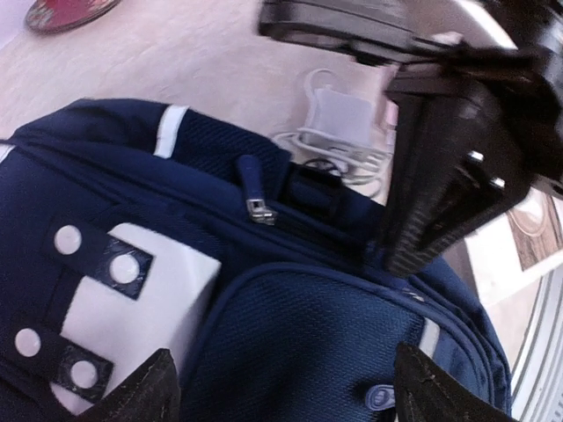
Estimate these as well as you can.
Point <330, 133> is how far from the camera? A rough figure will do. Don't use digits.

Twenty-two centimetres.

From where this photo was taken, how far away is point <417, 254>? A rough figure will do. Don't use digits.

Thirteen centimetres.

I'd like the distance from the camera to point <265, 387>. A rough figure will do. Don't use digits.

Twelve centimetres.

Depth to point <506, 209>, please. A rough figure will do. Don't use digits.

Twelve centimetres.

Estimate the true distance between point <330, 133> and point <333, 76>. A rough figure will do. Don't use digits.

Eleven centimetres.

For this image, determine the depth of point <333, 76>. A rough figure will do. Don't use digits.

Twenty-nine centimetres.

